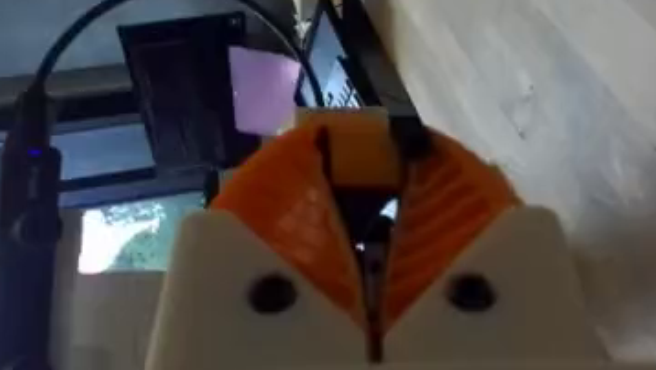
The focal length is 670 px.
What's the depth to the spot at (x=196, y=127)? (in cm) 244.4 cm
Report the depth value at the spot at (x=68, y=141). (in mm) 3521 mm
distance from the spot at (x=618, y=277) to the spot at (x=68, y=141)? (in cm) 350.9 cm
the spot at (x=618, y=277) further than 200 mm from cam Yes
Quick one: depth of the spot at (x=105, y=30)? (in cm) 334.6 cm
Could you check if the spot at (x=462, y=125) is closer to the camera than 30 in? Yes
